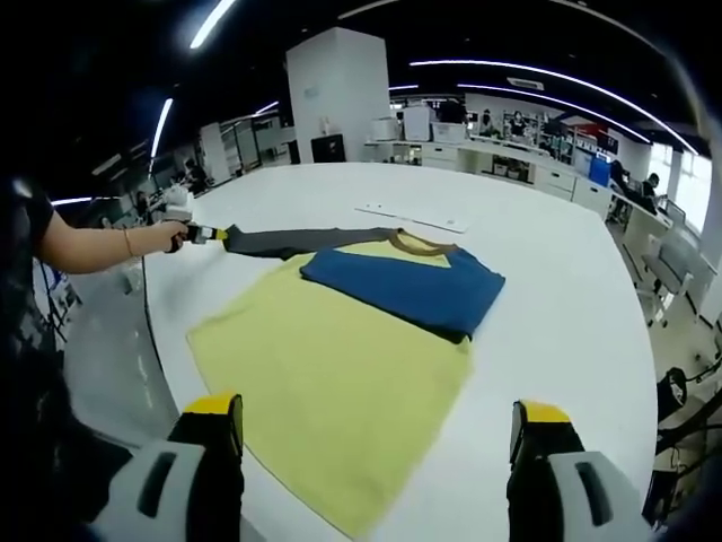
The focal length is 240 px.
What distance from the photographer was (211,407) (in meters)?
0.075

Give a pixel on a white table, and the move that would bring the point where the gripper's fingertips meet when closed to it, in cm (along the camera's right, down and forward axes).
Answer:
(542, 271), offset (29.3, -8.8, 22.1)

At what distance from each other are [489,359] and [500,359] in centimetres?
1.4

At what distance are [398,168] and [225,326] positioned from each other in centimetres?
93.8

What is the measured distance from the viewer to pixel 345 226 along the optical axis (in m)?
0.533

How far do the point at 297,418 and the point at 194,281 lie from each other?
0.425 m

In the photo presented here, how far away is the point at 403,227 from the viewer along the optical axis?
1.653 ft

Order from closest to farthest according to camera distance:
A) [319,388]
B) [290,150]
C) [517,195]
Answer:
[319,388]
[517,195]
[290,150]

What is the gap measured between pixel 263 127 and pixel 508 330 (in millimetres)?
6266

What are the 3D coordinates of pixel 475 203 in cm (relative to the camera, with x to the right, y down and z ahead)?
(28.8, -24.1, 59.3)

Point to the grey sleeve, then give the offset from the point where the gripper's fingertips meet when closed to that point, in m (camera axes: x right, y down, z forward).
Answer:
[299, 239], offset (-0.172, -0.166, 0.373)

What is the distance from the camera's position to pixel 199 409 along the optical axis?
0.234ft

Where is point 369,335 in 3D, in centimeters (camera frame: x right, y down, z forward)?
(-0.4, 5.5, 28.0)

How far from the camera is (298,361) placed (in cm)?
26.1

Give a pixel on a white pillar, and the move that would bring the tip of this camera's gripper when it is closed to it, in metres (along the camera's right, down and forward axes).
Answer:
(333, 96), offset (-0.502, -2.481, 2.101)

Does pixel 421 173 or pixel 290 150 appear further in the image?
pixel 290 150

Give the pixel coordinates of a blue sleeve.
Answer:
(406, 288)

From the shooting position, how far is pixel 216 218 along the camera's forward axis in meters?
0.771

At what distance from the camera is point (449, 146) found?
74.89 inches

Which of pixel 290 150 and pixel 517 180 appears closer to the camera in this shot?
pixel 290 150

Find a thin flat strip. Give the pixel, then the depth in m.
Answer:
[412,215], 0.552 m

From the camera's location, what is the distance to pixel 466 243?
1.430 feet
